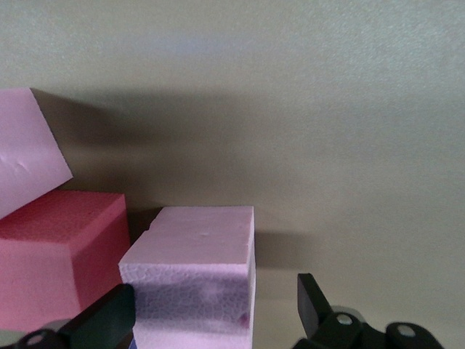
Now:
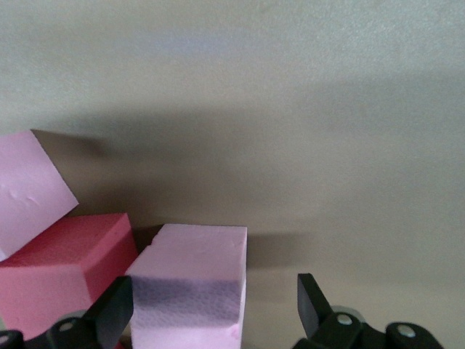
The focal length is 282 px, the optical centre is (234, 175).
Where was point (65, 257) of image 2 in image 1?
[52, 234]
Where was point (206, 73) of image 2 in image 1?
[235, 54]
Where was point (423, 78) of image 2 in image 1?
out of view
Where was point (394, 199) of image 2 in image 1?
[411, 217]
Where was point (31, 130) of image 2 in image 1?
[30, 89]
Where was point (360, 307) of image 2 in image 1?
hidden
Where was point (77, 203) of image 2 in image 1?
[71, 176]
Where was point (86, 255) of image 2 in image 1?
[76, 235]
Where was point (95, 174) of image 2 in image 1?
[95, 148]
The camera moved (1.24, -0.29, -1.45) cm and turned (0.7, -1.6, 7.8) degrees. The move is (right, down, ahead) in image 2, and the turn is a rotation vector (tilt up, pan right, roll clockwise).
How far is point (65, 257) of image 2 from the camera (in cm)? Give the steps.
In image 1: (52, 234)
Lens distortion: small
With the camera's turn undone = (52, 234) rotated by (-0.7, 1.6, -7.8) degrees = (72, 260)
Parallax in x = 72 - 65 = 7 px, too small to triangulate
Estimated depth ≈ 15.3 cm
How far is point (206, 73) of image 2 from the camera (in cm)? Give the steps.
In image 1: (235, 54)
Lens distortion: small
With the camera's turn undone = (235, 54) rotated by (-0.7, 1.6, -7.8) degrees = (227, 59)
Parallax in x = 227 - 206 = 21 px
Pixels from centre = 227 - 234 = -7 px
Depth = (focal length * move right - pixels from centre * move ahead) / parallax = (282 * 1.24 - (-7) * (-1.45)) / 21 = (349.68 - 10.15) / 21 = 339.53 / 21 = 16.2 cm
